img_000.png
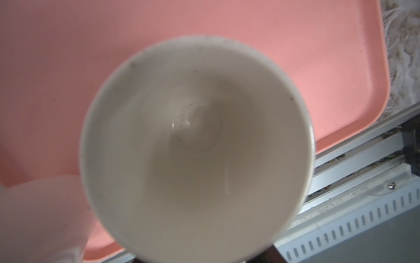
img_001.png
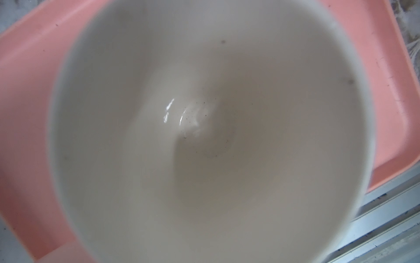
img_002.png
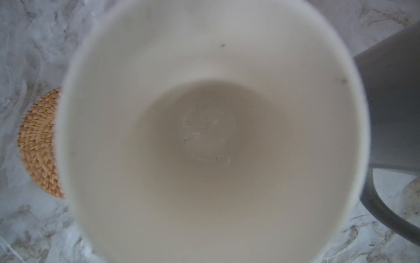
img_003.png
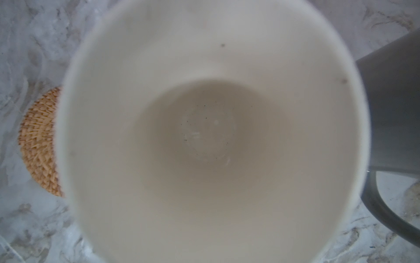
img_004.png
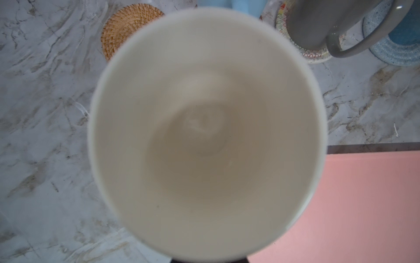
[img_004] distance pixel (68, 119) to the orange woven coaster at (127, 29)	15.1 centimetres
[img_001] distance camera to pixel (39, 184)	14.6 centimetres
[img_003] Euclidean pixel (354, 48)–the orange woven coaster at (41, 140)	33.5 centimetres
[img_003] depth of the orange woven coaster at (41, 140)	14.6 centimetres
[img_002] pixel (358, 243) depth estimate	15.8 centimetres
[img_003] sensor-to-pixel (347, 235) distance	15.8 centimetres
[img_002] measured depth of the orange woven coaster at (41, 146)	14.8 centimetres
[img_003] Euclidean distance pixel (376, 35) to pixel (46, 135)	35.3 centimetres
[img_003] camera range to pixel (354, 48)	15.6 centimetres
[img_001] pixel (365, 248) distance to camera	16.2 centimetres
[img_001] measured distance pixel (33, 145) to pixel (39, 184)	3.6 centimetres
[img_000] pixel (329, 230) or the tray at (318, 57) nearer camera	The tray at (318, 57)
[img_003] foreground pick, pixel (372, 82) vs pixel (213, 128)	Pixel (372, 82)
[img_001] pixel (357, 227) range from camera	16.1 centimetres
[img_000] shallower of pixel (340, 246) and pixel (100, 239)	Pixel (100, 239)
